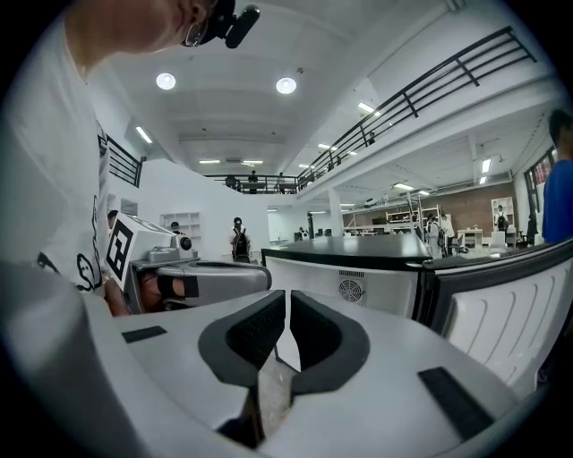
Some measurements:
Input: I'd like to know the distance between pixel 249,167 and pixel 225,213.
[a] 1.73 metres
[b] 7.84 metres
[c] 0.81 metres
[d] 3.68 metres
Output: [d]
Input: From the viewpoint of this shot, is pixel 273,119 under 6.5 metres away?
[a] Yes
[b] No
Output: [a]
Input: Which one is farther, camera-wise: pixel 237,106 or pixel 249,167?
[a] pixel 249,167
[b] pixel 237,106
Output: [a]
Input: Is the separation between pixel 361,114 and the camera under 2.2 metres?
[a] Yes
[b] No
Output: [b]
